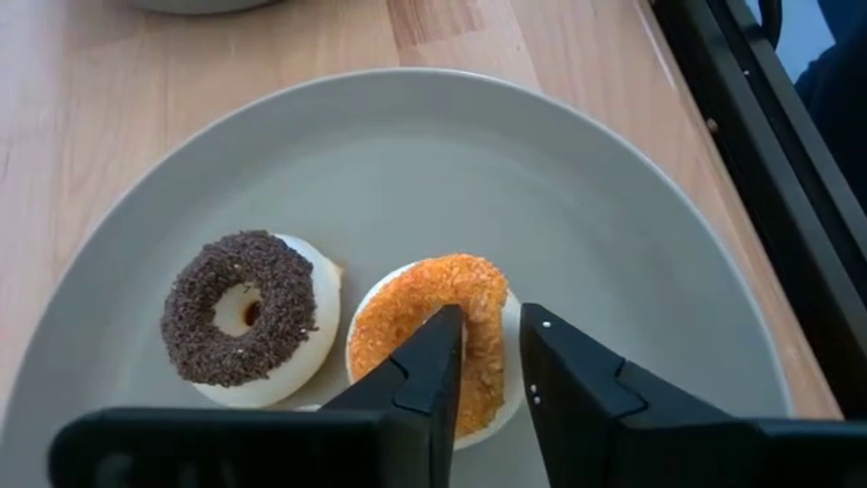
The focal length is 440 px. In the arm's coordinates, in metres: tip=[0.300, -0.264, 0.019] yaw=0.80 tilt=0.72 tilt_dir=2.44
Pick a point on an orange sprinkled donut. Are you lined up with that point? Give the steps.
Orange sprinkled donut: pixel (393, 309)
Going straight down, the gripper lands at: (477, 325)
Error right in the picture ~ -0.020 m
Error up in the picture ~ 0.003 m
Picture right, in the arm's axes = (cos(yaw), sin(yaw)) = (cos(0.80), sin(0.80)) = (0.697, 0.717)
Picture up, in the arm's axes = (-sin(yaw), cos(yaw)) = (-0.717, 0.697)
Move = error right * picture right + error up * picture up = -0.020 * (0.697, 0.717) + 0.003 * (-0.717, 0.697) = (-0.016, -0.012) m
Target = tip + move = (0.300, -0.264) + (-0.016, -0.012) = (0.284, -0.276) m
Length of the move = sqrt((-0.016)**2 + (-0.012)**2) = 0.02000 m
Lined up (within 0.02 m)? 0.02000 >= 0.02, so no
